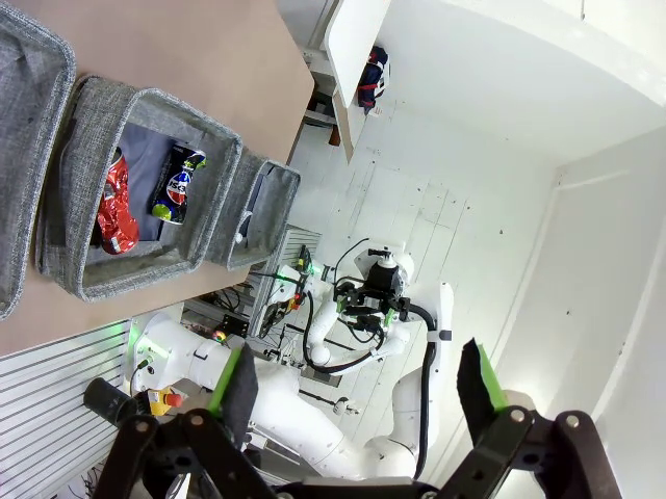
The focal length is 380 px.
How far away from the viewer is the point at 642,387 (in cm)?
138.9

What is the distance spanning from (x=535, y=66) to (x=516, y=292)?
2.346 metres

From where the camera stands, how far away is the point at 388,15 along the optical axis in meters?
1.972

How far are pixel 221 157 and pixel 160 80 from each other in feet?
0.537

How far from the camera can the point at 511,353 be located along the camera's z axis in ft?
10.777

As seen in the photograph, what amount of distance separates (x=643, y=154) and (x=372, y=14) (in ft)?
6.609

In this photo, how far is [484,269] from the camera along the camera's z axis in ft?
11.704

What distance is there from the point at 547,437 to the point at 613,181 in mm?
2982

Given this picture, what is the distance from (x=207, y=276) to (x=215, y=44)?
478mm

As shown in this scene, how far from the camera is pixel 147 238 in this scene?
0.513 meters

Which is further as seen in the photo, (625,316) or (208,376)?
(625,316)

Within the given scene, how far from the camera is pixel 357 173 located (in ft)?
12.101

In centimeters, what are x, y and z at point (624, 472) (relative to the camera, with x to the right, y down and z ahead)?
(143.8, 108.6, 124.0)

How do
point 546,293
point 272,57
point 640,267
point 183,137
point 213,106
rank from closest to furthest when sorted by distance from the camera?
1. point 183,137
2. point 213,106
3. point 272,57
4. point 640,267
5. point 546,293

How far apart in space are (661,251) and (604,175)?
109.5 centimetres

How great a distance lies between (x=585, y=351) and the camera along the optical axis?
206.2cm

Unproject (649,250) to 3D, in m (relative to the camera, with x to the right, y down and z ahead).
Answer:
(1.826, -0.027, 1.657)

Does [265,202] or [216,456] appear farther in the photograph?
[265,202]

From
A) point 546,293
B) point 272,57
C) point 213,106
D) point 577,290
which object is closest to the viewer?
point 213,106

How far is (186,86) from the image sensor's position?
1.556 feet

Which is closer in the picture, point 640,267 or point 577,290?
point 640,267

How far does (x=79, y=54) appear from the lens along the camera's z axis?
274 mm

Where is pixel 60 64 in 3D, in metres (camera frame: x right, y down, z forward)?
(-0.212, -0.146, 0.208)
